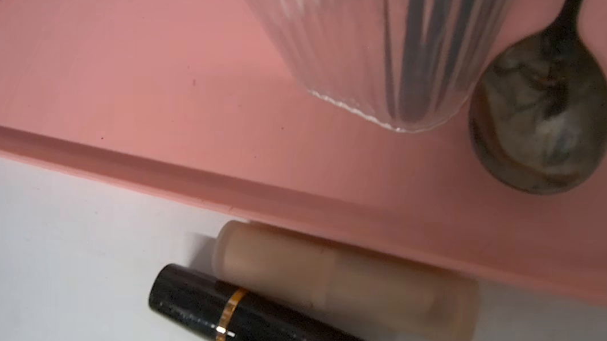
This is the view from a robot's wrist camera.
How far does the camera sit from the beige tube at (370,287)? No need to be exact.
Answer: 12 centimetres
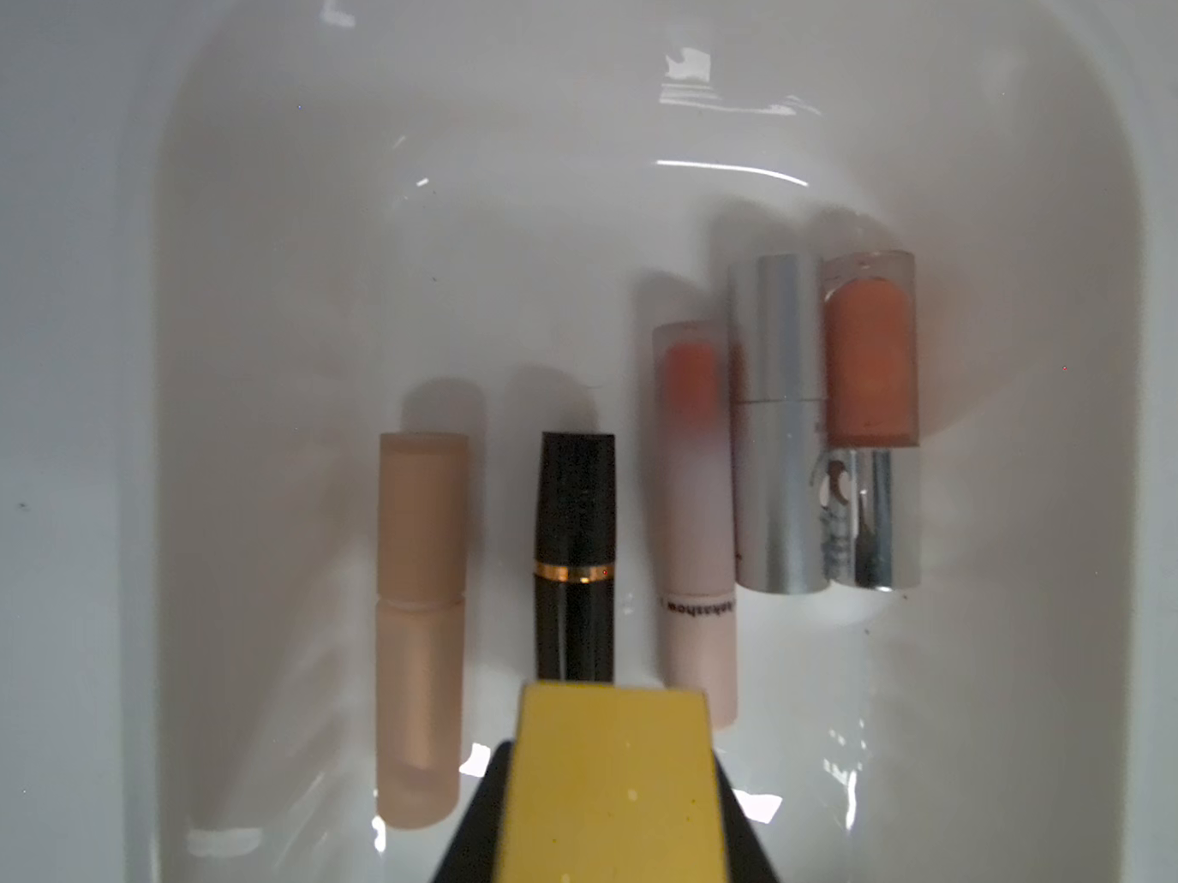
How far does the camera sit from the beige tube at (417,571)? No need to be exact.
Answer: 13 centimetres
